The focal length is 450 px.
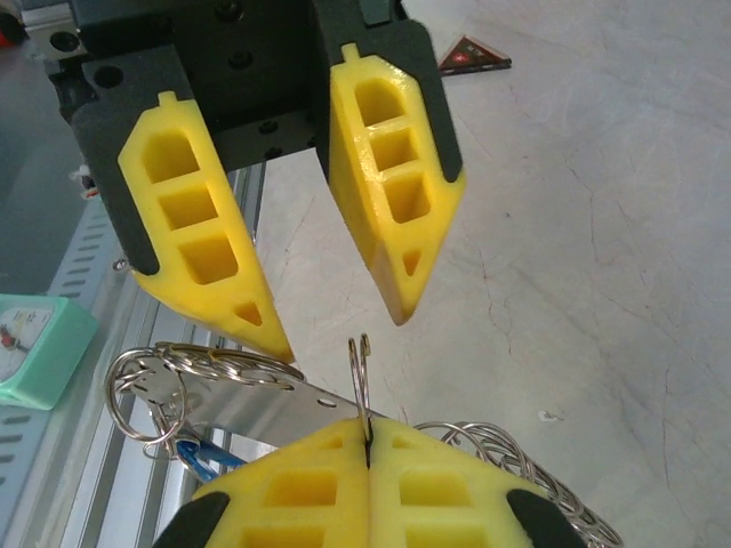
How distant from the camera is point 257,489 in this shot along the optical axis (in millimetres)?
66

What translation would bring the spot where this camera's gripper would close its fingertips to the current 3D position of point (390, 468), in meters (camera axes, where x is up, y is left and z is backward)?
(0.005, -0.003, 0.023)

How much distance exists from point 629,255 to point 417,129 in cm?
22.2

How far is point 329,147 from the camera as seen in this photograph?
0.130 metres

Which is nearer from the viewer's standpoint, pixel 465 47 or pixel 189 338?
pixel 189 338

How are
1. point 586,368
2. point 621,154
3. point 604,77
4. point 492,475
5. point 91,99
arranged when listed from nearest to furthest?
1. point 492,475
2. point 91,99
3. point 586,368
4. point 621,154
5. point 604,77

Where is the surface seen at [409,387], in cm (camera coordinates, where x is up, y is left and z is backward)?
(-6.0, -2.6, -24.0)

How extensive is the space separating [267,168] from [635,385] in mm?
293

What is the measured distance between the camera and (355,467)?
7.0 cm

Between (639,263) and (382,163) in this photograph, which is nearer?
(382,163)

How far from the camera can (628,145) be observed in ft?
1.063

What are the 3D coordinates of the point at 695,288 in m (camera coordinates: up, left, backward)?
(-0.007, -0.189, -0.250)

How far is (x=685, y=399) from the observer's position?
0.710ft

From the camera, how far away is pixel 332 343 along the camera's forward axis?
0.262 metres

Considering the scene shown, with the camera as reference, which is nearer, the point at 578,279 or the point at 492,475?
the point at 492,475

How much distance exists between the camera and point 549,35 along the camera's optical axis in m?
0.425

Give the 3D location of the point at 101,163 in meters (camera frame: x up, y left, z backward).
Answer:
(0.024, 0.055, -0.094)

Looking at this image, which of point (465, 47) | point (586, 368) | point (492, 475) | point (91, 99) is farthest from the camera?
point (465, 47)

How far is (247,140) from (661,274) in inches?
9.61

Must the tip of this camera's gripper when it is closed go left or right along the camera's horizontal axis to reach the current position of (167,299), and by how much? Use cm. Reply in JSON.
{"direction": "left", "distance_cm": 4.3}

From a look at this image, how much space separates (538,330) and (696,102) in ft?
0.808

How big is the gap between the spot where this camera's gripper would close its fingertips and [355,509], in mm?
34

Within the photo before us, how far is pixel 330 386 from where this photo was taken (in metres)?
0.246

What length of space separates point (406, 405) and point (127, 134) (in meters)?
0.185

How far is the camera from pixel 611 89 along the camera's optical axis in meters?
0.364

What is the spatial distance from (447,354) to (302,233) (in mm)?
134

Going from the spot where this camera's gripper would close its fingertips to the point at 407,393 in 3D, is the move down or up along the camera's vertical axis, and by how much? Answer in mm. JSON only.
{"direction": "down", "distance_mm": 27}
